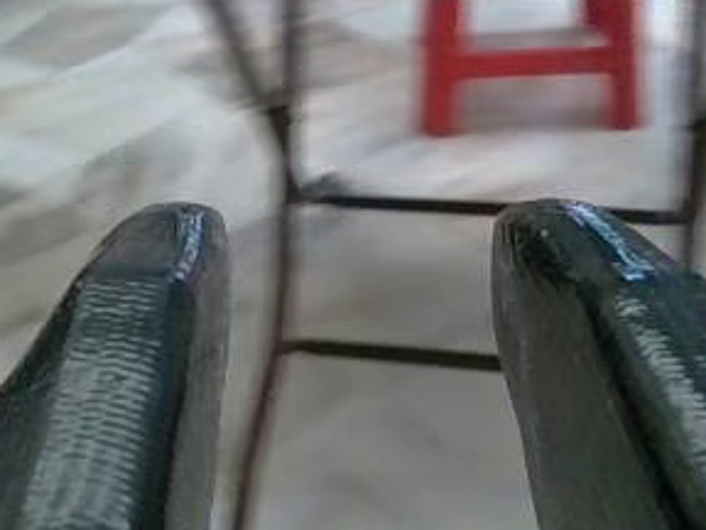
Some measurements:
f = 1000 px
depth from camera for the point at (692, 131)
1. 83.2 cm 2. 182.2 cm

1

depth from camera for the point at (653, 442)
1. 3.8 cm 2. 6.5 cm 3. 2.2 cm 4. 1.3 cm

2

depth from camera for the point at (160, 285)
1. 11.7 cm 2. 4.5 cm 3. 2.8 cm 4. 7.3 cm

4

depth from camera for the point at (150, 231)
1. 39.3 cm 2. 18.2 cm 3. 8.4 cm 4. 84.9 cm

3

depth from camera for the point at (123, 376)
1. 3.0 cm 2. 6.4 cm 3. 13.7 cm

2

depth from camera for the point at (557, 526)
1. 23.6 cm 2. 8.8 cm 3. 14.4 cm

2

